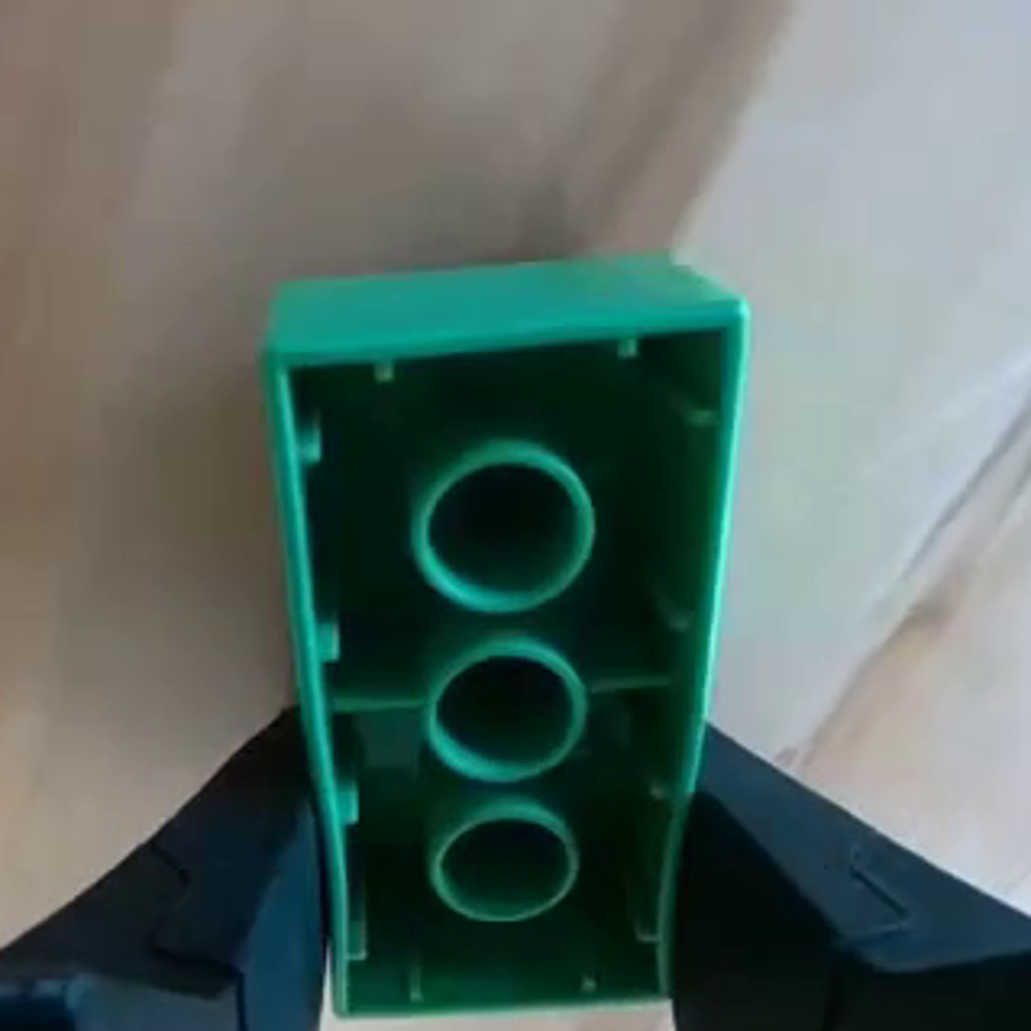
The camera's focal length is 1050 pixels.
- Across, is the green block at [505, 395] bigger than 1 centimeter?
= Yes.
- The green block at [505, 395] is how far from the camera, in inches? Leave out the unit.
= 3.1
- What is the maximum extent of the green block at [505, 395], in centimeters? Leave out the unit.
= 6.3
